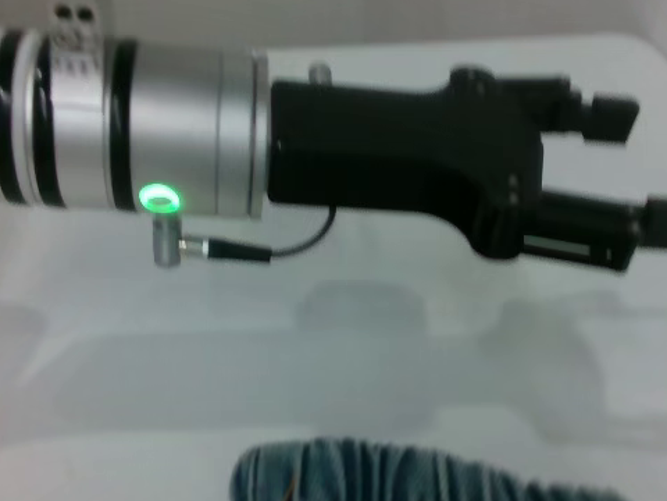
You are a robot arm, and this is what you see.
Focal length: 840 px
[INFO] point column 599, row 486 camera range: 33.1 centimeters
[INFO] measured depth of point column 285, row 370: 37.6 centimeters
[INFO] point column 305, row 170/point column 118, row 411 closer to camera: point column 305, row 170
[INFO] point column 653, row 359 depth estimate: 38.5 centimeters
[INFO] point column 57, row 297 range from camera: 41.2 centimeters
